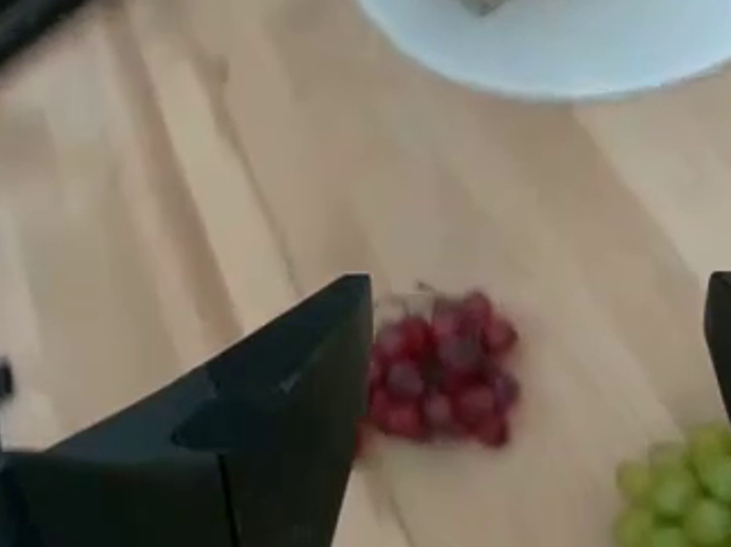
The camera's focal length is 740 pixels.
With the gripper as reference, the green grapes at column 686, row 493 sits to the right.
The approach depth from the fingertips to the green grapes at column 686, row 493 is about 12.9 centimeters.
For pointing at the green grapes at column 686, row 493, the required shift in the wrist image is down.
